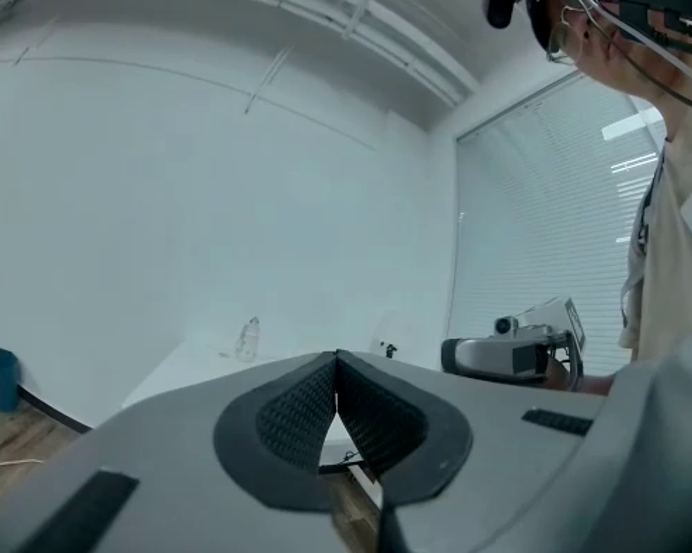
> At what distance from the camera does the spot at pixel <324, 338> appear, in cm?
113.2 centimeters.
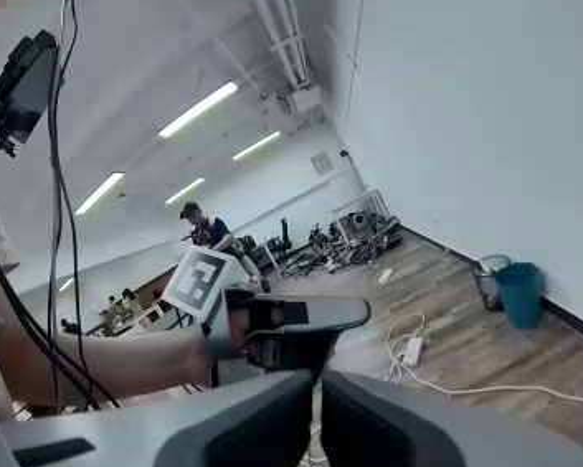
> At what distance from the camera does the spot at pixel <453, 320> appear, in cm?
137.1 centimeters.
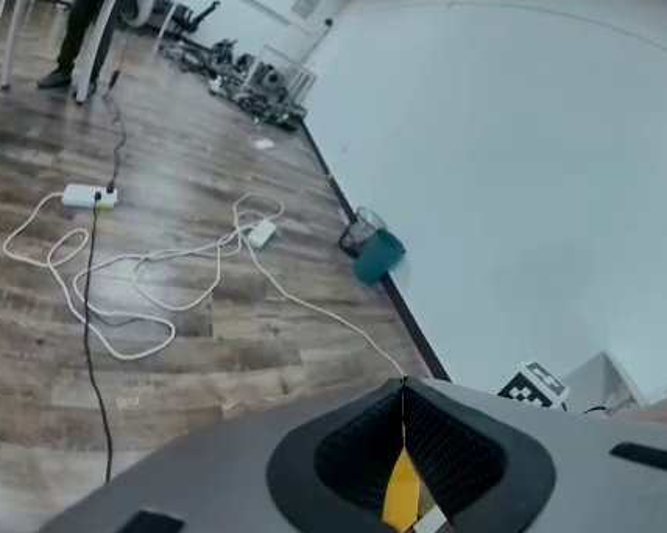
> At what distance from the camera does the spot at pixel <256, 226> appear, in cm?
132.2 centimeters.
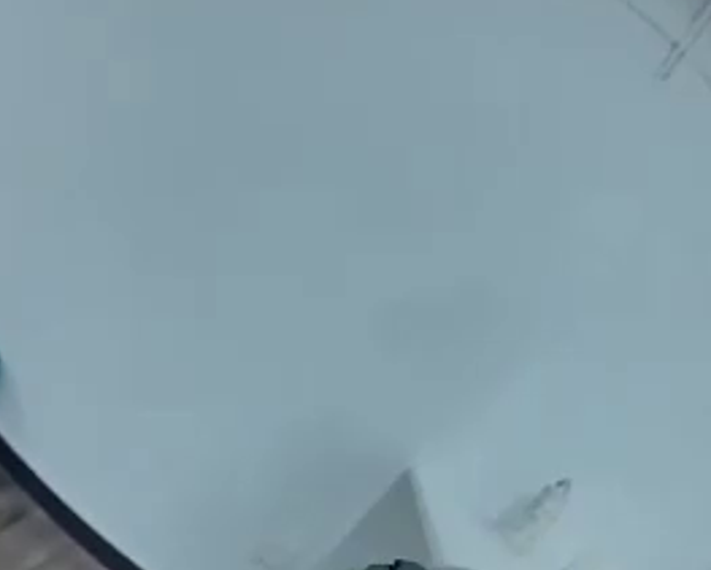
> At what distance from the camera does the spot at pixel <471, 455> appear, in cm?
88.8 centimeters.
